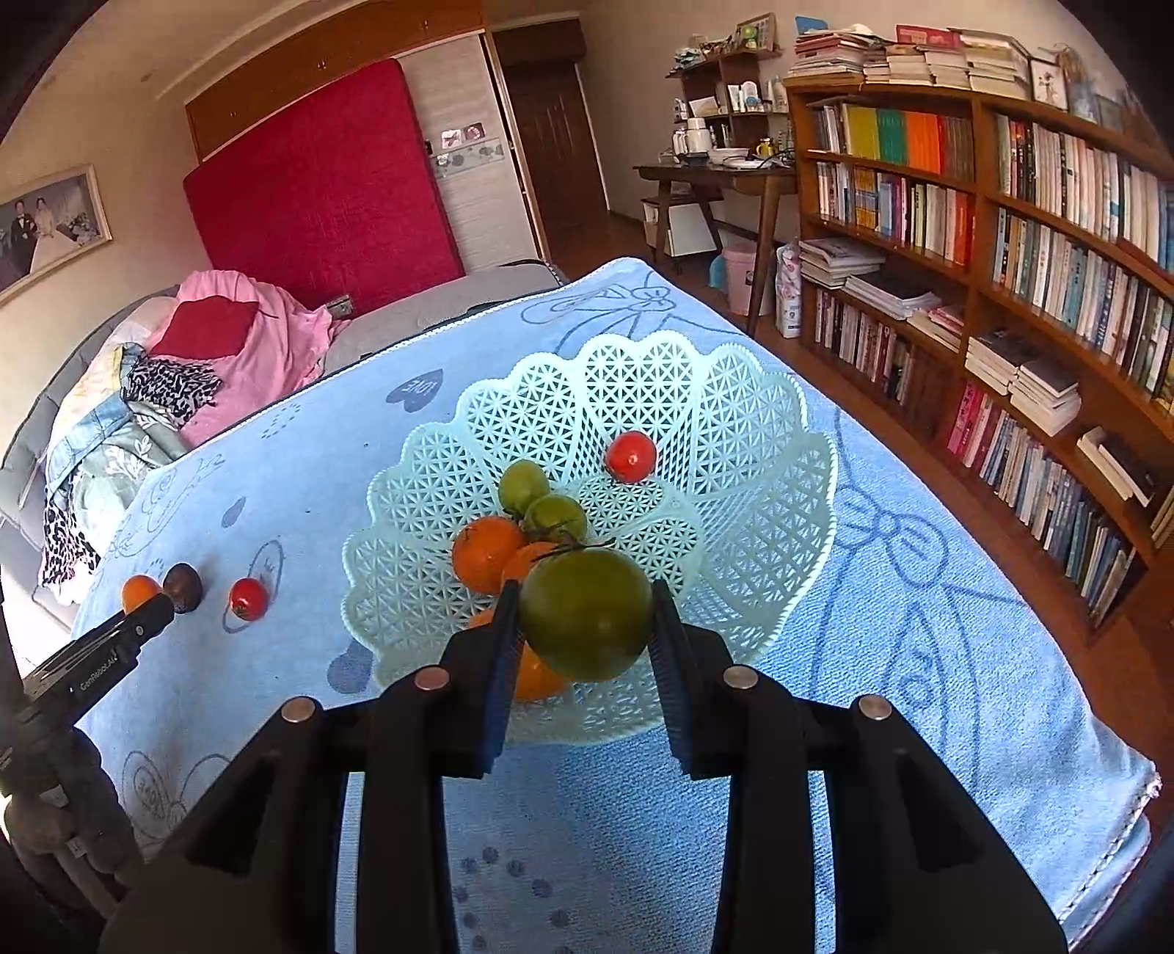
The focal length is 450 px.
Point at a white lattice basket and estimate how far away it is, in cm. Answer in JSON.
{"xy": [731, 518], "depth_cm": 19.9}
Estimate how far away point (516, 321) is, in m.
0.471
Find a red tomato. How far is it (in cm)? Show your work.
Position in the image: (629, 461)
Edges: (613, 476), (650, 439)
Size in the image = √((650 − 613)² + (476 − 439)²) = 52 px
True size ≈ 2.8 cm
Distance from the camera = focal length × true size / size in the image = 450 × 2.8 / 52 = 24.2 cm
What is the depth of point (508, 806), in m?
0.141
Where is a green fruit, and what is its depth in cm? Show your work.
Position in the image: (585, 604)
Edges: (519, 614), (652, 614)
Size in the image = 652 − 519 = 133 px
True size ≈ 3.2 cm
Distance from the camera = focal length × true size / size in the image = 450 × 3.2 / 133 = 10.8 cm
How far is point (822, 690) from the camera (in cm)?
14.5
